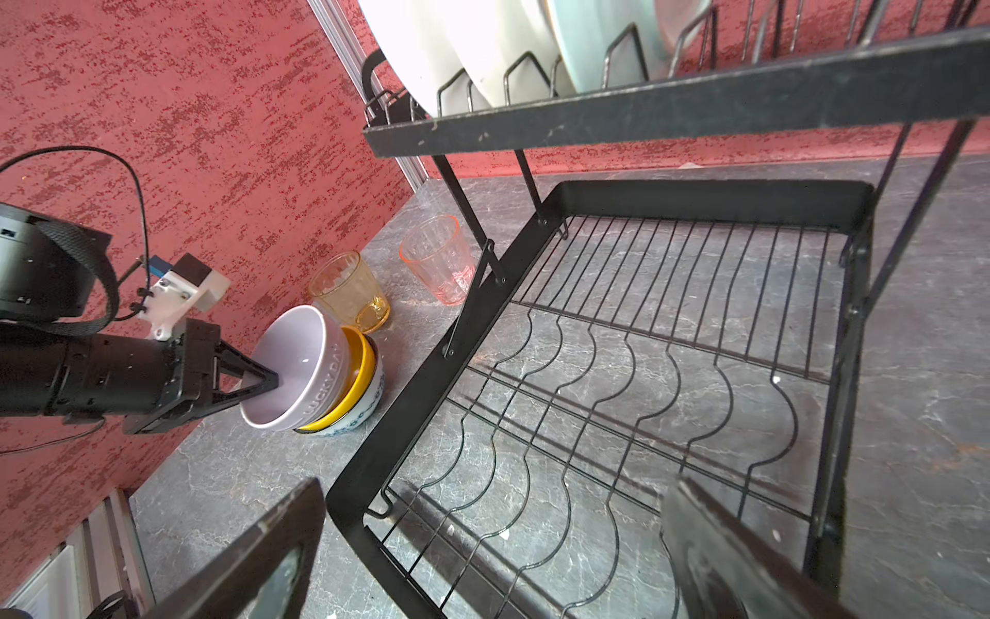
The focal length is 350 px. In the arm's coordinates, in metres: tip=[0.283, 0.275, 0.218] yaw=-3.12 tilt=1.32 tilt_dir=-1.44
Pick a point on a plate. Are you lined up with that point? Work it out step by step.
Plate: pixel (589, 22)
Where the gripper would land if lowered straight down: (610, 616)
Error right in the picture ≈ 0.068 m, after correcting for the viewing angle (in raw pixels, the point is left of the landing spot)
Error up in the picture ≈ 0.115 m
Picture right, in the arm's axes = (cos(yaw), sin(yaw)) = (cos(-3.12), sin(-3.12)) = (-1.000, -0.022)
Picture up, in the arm's axes = (-sin(yaw), cos(yaw)) = (0.022, -1.000)
Move = error right * picture right + error up * picture up = 0.068 * (-1.000, -0.022) + 0.115 * (0.022, -1.000) = (-0.065, -0.116) m
Goal = tip + move = (0.283, 0.275) + (-0.065, -0.116) = (0.218, 0.159) m
Distance to move = sqrt((-0.065)^2 + (-0.116)^2) = 0.133 m
Lined up (within 0.02 m)? 0.133 >= 0.02, so no
